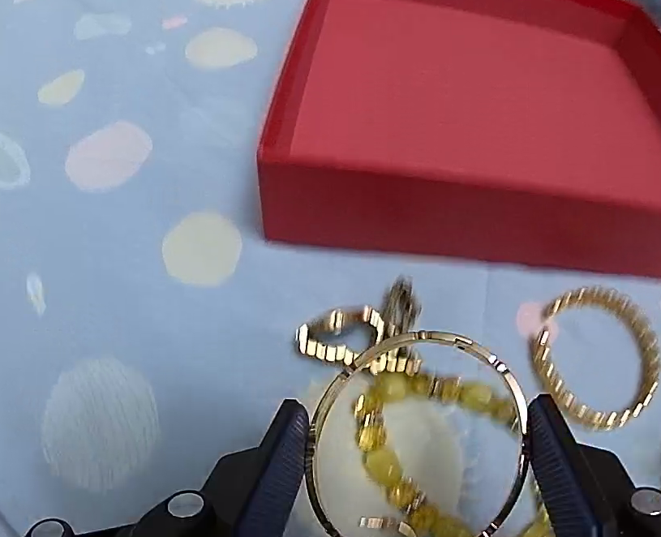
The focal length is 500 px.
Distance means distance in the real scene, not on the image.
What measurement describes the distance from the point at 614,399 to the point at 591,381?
0.040 feet

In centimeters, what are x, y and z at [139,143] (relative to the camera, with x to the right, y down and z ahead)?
(-9.7, -6.1, 23.1)

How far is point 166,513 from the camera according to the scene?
0.078 meters

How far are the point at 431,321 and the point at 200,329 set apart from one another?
0.086 m

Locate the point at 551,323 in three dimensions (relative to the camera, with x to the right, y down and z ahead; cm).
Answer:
(8.8, 2.2, 18.5)

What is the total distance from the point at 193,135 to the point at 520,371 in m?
0.185

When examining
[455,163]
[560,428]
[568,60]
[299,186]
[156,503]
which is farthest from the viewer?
[568,60]

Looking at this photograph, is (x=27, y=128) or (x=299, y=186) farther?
(x=27, y=128)

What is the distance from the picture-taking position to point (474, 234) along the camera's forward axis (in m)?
0.183

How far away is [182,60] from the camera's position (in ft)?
0.902

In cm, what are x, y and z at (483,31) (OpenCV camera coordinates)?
(10.4, -17.1, 31.5)

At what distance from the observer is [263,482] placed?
0.089m

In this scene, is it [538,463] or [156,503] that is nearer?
[538,463]

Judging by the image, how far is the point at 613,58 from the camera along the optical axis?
1.048 ft

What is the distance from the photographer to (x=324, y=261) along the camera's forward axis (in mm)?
197

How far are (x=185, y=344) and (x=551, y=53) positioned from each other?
30.8 cm

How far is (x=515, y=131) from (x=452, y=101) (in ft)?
0.129

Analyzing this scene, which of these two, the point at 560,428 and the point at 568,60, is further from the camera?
the point at 568,60

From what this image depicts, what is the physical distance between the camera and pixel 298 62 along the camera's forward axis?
0.741 ft

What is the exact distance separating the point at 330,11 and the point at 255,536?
322 millimetres

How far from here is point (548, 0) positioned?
12.20 inches

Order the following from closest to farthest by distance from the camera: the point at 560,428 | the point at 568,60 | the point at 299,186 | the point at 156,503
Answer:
1. the point at 560,428
2. the point at 156,503
3. the point at 299,186
4. the point at 568,60

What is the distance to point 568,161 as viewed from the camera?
242 millimetres
